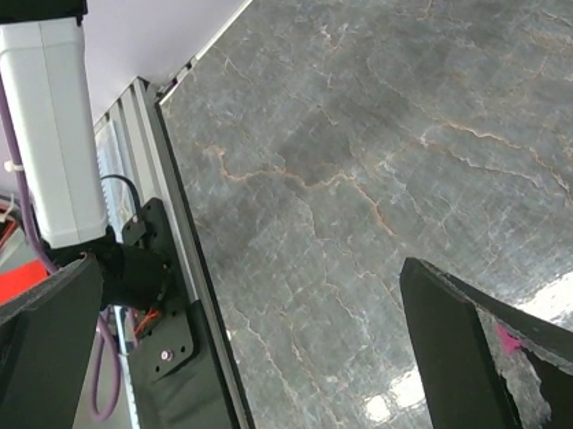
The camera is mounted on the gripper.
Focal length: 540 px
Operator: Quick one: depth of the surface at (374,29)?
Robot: about 19.0 inches
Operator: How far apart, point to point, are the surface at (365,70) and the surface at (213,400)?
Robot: about 12.7 inches
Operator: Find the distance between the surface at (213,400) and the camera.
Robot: about 18.9 inches
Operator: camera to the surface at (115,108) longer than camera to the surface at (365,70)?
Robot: yes
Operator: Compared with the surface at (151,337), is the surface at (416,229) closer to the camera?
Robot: yes
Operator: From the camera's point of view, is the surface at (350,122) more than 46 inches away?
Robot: no
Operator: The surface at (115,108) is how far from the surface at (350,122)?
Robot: about 16.3 inches
